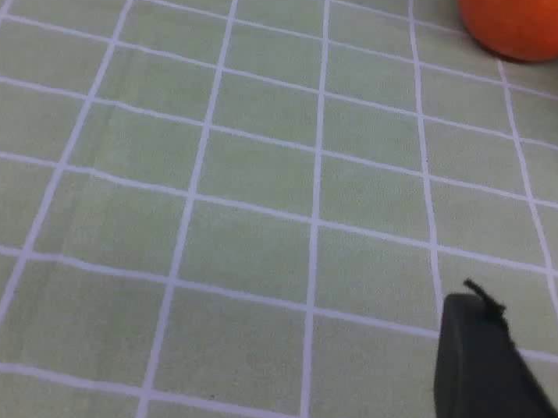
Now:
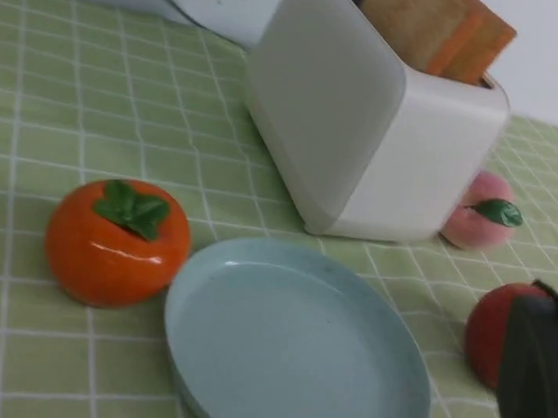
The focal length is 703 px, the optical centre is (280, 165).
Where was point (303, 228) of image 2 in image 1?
out of view
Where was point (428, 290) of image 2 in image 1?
out of view
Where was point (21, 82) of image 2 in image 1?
out of view
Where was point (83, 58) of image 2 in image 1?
out of view
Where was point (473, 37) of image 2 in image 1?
out of view
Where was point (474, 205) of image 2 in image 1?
out of view
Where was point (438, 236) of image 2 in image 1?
out of view
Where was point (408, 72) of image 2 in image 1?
out of view
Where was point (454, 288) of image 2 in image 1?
out of view
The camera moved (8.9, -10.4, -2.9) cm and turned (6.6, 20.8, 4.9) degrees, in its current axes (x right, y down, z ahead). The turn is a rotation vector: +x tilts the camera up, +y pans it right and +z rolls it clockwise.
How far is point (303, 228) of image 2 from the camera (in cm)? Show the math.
In image 1: out of view, so can't triangulate
Depth by eye ≈ 57.8 cm
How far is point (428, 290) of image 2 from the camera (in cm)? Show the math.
In image 1: out of view, so can't triangulate
Depth by eye ≈ 59.9 cm
